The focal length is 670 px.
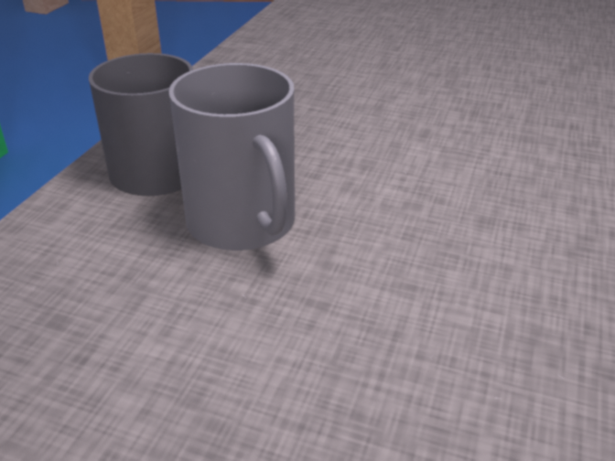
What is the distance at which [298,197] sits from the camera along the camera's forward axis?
0.58 metres

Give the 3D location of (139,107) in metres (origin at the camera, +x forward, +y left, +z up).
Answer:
(0.528, 0.132, 0.097)

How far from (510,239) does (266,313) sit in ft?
0.68

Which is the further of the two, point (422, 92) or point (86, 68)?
point (86, 68)

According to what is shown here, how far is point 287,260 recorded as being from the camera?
50.9 centimetres

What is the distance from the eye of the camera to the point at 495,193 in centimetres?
58.4

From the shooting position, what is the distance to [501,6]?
3.211 ft

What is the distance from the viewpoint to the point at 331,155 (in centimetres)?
63.4

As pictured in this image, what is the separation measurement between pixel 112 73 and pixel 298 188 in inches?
7.47

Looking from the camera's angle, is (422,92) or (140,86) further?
(422,92)

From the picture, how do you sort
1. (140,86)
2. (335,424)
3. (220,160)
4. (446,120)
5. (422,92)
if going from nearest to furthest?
1. (335,424)
2. (220,160)
3. (140,86)
4. (446,120)
5. (422,92)

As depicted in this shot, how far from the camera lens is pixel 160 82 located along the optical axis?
0.60 meters

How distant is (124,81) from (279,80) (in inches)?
6.50

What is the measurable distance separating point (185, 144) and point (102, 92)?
101 millimetres

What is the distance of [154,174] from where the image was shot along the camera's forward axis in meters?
0.57

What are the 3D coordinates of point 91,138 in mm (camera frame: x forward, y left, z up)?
(2139, 690, 293)

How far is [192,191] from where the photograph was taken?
50.0cm

